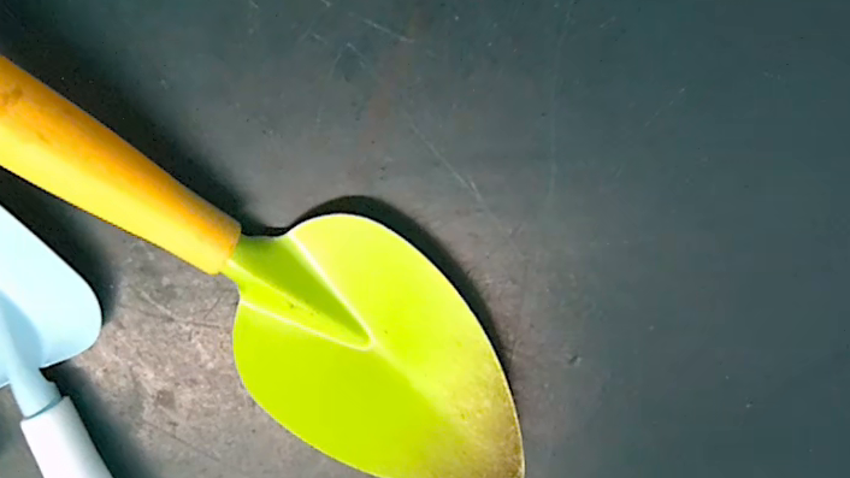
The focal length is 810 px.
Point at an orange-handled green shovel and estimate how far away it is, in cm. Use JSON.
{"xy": [366, 356], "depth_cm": 25.8}
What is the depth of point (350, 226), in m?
0.244
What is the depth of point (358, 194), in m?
0.245
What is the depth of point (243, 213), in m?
0.251
